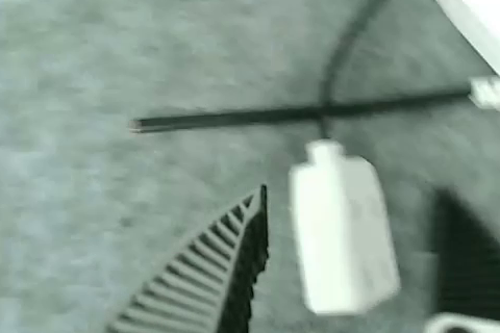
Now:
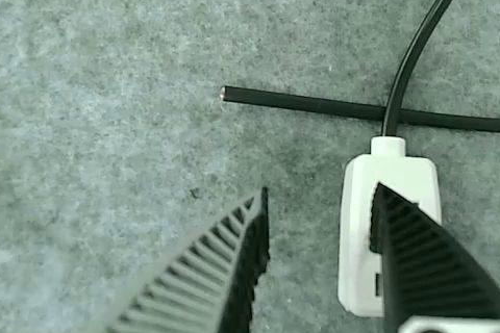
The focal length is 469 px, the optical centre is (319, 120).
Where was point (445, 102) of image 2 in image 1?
[346, 92]
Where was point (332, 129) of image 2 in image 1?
[247, 138]
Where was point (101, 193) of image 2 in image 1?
[42, 238]
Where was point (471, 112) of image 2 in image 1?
[373, 98]
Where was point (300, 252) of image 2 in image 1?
hidden
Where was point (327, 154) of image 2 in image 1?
[246, 162]
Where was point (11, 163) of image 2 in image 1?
out of view
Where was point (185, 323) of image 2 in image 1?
on the gripper
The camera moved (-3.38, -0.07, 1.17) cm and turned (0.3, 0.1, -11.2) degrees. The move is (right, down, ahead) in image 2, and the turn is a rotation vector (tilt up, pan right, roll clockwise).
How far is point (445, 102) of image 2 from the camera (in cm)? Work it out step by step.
Match in image 1: (346, 92)
Lens distortion: small
With the camera's turn undone = (346, 92) rotated by (-0.3, -0.1, 11.2) degrees = (350, 100)
Shift in x = 350 - 445 = -95 px
Pixels from centre = 350 - 319 = 31 px
Depth = (focal length * move right - pixels from centre * move ahead) / shift = (469 * (-3.38) - 31 * 1.17) / (-95) = (-1585.22 - 36.27) / (-95) = -1621.49 / (-95) = 17.1 cm
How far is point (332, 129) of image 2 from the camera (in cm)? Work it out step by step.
Match in image 1: (247, 138)
Lens distortion: small
With the camera's turn undone = (247, 138) rotated by (-0.3, -0.1, 11.2) degrees = (244, 126)
Shift in x = 244 - 332 = -88 px
Pixels from centre = 244 - 319 = -75 px
Depth = (focal length * move right - pixels from centre * move ahead) / shift = (469 * (-3.38) - (-75) * 1.17) / (-88) = (-1585.22 - (-87.75)) / (-88) = -1497.47 / (-88) = 17.0 cm
